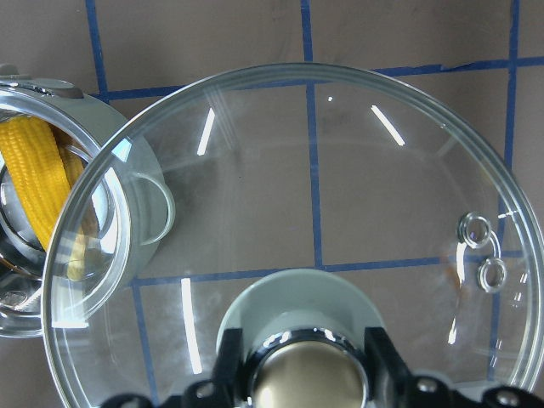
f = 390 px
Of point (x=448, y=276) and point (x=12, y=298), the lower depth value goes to point (x=12, y=298).
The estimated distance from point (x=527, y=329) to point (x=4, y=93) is 43.0 cm.
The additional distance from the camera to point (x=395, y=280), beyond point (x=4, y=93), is 17.2 cm.
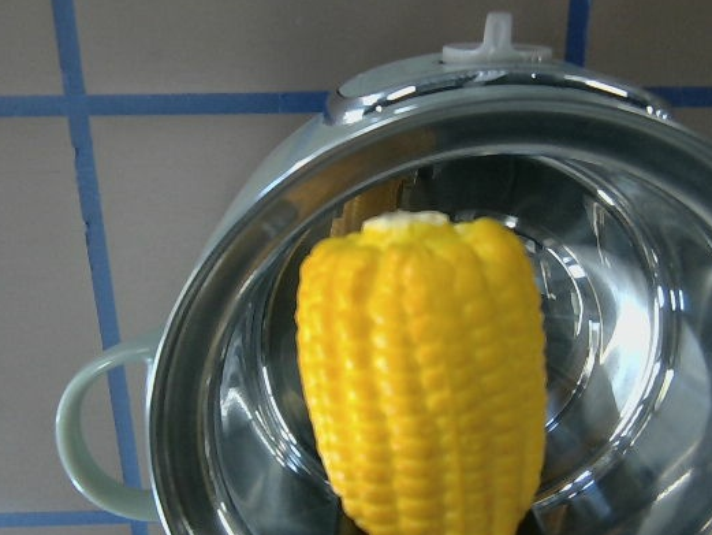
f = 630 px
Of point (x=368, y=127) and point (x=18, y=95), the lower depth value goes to point (x=368, y=127).
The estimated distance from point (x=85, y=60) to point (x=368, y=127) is 18.8 cm.
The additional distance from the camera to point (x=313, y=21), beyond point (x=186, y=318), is 10.0 cm.
